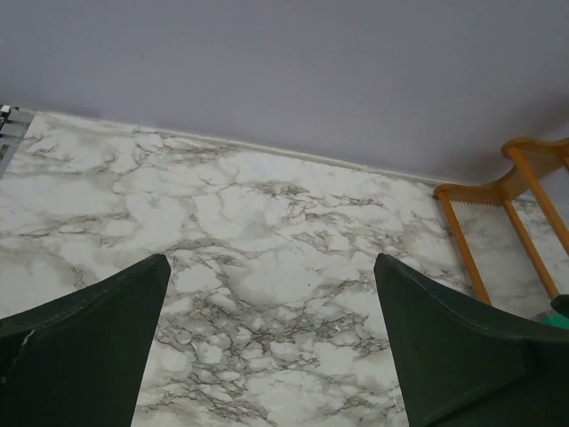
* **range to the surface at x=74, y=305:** 9 centimeters
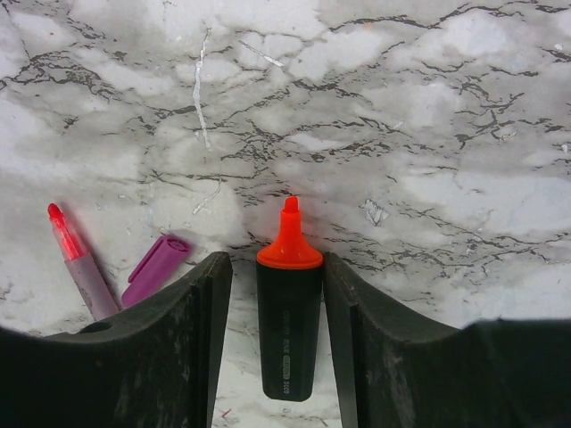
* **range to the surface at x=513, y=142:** 13 centimeters
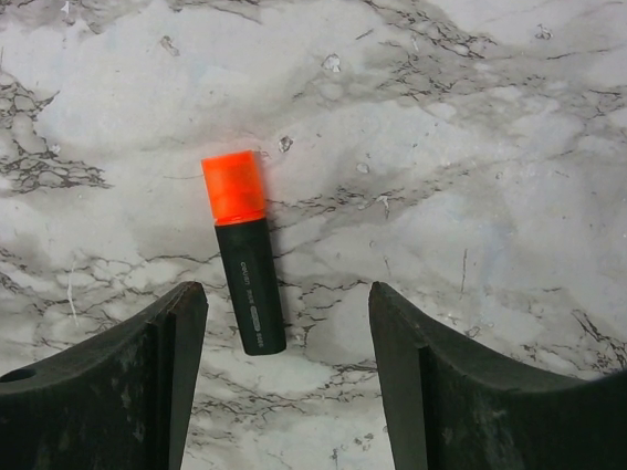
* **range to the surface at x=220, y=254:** 23 centimeters
